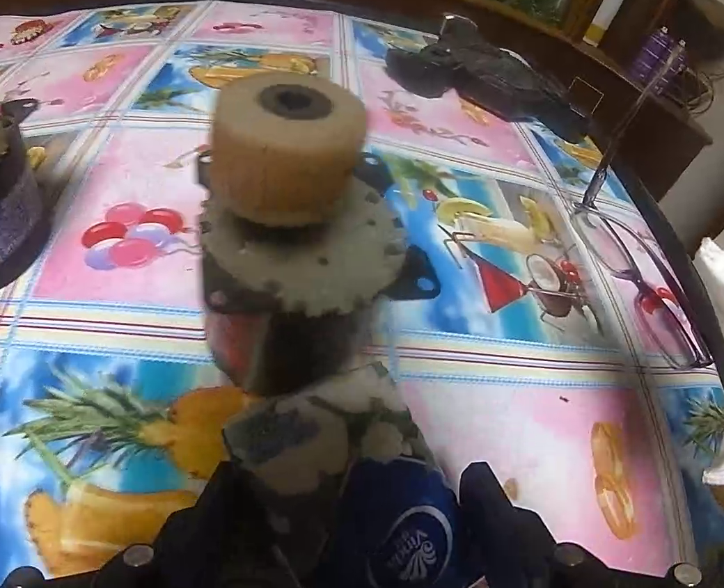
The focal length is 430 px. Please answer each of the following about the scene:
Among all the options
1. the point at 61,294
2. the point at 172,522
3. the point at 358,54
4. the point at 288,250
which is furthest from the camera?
the point at 358,54

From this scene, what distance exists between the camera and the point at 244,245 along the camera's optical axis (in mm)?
104

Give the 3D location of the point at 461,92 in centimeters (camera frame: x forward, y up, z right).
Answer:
(33.6, 17.7, 8.5)

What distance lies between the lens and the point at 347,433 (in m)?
0.110

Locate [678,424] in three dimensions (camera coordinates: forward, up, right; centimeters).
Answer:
(17.8, -6.3, 17.3)

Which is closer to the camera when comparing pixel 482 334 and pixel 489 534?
pixel 489 534

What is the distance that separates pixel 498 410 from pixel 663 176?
5.163ft

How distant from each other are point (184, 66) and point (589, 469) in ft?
1.179

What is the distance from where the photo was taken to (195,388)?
13.4cm

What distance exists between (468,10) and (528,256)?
1076 mm

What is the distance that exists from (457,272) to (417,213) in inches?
1.57

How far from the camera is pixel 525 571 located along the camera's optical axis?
65mm

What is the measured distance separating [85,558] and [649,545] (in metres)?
0.221

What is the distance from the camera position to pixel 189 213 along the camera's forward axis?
181 mm

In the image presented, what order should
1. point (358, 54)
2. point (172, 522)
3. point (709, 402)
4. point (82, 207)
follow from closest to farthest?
point (172, 522), point (82, 207), point (709, 402), point (358, 54)

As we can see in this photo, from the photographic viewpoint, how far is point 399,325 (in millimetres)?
172

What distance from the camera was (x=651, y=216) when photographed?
1.034 ft

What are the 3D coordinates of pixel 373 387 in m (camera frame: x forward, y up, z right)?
(0.122, -0.027, 0.003)

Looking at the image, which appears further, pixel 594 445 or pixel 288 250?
pixel 594 445

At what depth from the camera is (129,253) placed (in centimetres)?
16.0

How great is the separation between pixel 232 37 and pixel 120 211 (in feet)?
0.809

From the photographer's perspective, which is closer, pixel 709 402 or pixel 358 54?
pixel 709 402

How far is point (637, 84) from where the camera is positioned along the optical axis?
3.289 ft
